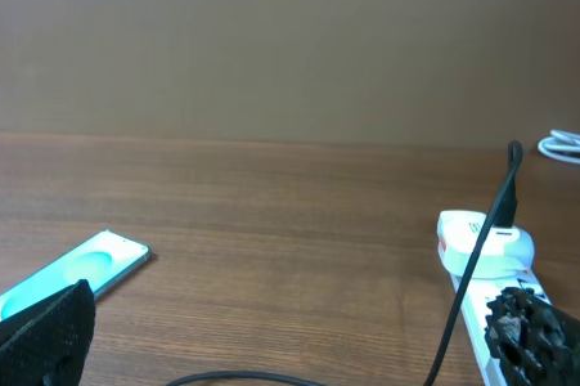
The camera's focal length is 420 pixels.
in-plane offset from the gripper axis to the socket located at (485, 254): Right: 14.6 cm, then down: 13.4 cm
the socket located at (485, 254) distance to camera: 32.2 cm
